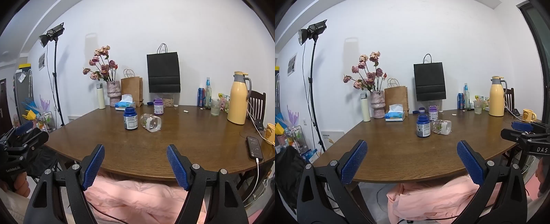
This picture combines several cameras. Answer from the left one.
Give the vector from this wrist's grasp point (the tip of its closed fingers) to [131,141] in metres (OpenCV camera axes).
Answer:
(-0.015, 0.055, 0.261)

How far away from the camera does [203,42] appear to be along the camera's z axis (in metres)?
0.633

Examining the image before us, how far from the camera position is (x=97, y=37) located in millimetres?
881

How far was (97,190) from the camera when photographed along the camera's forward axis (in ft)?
0.743

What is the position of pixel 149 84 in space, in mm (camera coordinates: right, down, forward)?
(109, -259, 812)

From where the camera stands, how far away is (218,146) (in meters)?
0.280

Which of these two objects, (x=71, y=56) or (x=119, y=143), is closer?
(x=119, y=143)

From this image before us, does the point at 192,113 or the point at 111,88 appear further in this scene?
the point at 111,88

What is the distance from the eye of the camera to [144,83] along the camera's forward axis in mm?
930

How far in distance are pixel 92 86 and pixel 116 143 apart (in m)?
0.938

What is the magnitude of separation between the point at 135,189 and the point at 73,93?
4.468 ft

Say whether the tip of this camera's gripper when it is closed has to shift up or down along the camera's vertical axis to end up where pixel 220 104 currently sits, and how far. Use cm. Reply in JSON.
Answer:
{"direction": "up", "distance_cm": 11.8}

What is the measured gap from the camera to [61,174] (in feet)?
0.202

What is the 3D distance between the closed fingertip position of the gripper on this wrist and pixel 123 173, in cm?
16.3

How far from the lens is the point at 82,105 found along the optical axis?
4.001ft

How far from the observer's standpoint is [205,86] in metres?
0.772

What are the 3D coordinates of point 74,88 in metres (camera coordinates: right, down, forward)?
(-0.798, -0.370, 1.173)

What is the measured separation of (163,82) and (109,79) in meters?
0.479

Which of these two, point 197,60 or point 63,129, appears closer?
point 63,129

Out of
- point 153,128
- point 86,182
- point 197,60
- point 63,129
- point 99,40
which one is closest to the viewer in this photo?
point 86,182

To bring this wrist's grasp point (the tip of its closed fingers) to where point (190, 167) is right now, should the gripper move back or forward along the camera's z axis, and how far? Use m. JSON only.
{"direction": "back", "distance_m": 0.059}

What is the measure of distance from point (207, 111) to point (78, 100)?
1.416m

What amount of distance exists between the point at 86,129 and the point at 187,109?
704 millimetres

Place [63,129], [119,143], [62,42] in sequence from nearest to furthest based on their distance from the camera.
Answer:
[119,143], [63,129], [62,42]

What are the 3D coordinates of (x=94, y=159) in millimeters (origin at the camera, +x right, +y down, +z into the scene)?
(-36, 38, 82)

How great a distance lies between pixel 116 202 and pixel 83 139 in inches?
12.08

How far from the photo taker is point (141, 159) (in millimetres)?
289
